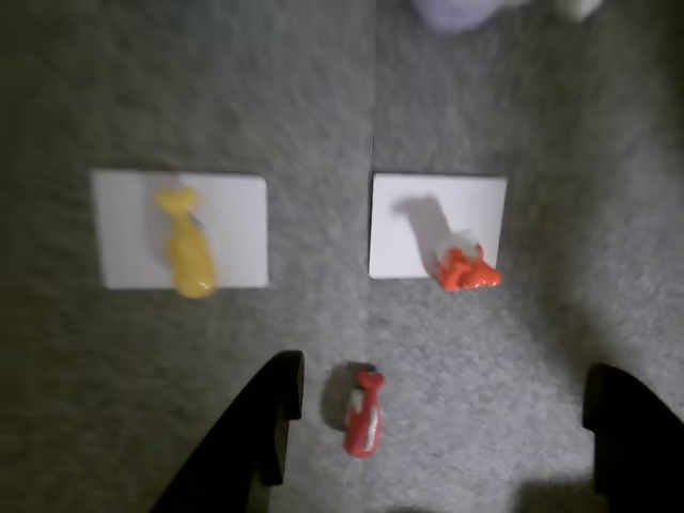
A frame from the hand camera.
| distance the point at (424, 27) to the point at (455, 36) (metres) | 0.03 |
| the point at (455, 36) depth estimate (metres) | 0.23 |
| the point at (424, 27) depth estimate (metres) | 0.22 |
